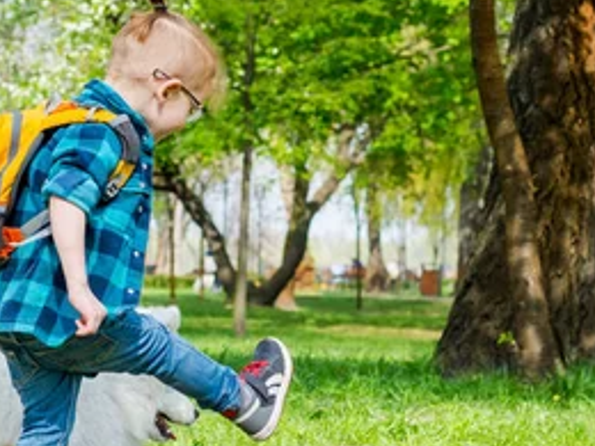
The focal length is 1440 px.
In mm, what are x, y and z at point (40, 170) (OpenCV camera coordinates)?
(-757, -155, 4204)

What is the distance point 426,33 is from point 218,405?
2021 cm

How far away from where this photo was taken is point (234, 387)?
14.6ft

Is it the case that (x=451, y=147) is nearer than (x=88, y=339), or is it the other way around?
(x=88, y=339)

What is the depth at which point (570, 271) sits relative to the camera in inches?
446

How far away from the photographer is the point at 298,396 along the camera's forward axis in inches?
376

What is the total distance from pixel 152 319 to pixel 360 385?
572 cm

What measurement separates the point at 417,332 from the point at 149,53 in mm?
19687

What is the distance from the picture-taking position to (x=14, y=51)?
3060cm

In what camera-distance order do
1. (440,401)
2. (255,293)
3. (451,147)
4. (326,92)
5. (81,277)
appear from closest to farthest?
(81,277) → (440,401) → (326,92) → (451,147) → (255,293)

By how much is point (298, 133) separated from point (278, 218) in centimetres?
4297

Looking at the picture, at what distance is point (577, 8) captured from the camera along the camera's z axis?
11115 mm

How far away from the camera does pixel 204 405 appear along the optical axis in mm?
4504

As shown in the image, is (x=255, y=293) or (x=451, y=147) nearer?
(x=451, y=147)

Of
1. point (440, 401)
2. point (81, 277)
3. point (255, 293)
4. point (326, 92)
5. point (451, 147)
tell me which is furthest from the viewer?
point (255, 293)

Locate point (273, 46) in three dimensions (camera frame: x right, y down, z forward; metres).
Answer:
(-0.37, -2.68, 21.89)

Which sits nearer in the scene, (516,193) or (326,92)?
(516,193)

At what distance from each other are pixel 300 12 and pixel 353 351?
20.5ft

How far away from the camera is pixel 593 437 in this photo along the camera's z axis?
799cm

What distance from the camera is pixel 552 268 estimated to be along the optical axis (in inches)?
444

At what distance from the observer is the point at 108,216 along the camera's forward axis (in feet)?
13.8

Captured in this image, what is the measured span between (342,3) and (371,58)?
1.51m

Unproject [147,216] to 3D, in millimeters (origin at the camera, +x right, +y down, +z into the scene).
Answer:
(-449, -21, 4296)
